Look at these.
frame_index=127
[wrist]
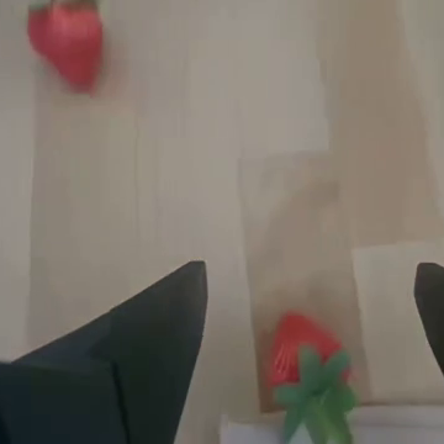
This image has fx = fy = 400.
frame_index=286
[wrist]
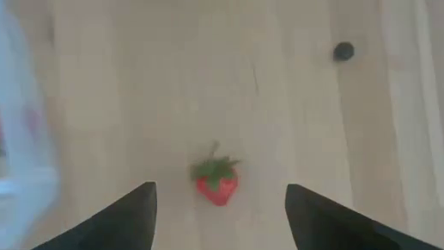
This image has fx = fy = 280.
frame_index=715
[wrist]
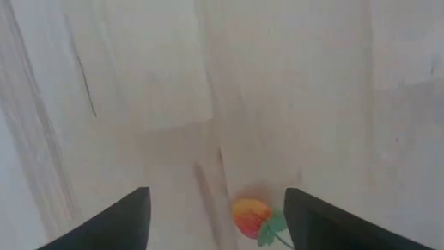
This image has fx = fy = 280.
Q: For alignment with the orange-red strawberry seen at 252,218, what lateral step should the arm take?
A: 2.2 cm right or so.
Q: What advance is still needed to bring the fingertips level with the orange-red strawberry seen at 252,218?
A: Close to 4.2 cm.
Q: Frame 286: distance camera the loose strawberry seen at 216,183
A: It's roughly 22.6 cm from the lens.
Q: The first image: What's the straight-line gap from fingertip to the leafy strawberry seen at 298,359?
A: Close to 6.2 cm.
